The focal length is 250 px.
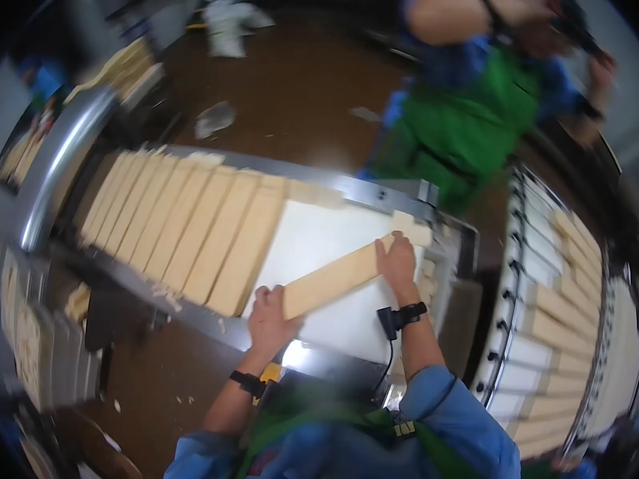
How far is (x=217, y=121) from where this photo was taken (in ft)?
5.545

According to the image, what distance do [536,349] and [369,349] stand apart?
618 millimetres

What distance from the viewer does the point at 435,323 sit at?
1031mm

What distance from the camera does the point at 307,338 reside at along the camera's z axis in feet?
1.839

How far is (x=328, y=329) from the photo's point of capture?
56.4 cm

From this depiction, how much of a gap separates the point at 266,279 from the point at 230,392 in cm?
29.4

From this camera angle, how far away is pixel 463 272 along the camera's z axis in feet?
5.138

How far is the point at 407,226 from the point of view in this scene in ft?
2.020

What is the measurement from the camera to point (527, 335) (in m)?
0.512

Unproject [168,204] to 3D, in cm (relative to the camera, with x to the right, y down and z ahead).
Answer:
(-46.9, -11.0, 65.1)

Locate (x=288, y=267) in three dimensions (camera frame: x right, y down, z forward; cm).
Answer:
(-7.7, 6.7, 59.8)

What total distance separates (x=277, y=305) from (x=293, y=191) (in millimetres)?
312

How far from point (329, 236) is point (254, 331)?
0.292 meters

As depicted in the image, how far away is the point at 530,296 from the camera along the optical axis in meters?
0.543

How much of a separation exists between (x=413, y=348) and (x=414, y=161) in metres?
0.540

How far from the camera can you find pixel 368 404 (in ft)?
1.781

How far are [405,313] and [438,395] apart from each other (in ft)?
0.666

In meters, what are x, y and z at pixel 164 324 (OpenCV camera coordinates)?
(-1.131, 0.601, 1.440)
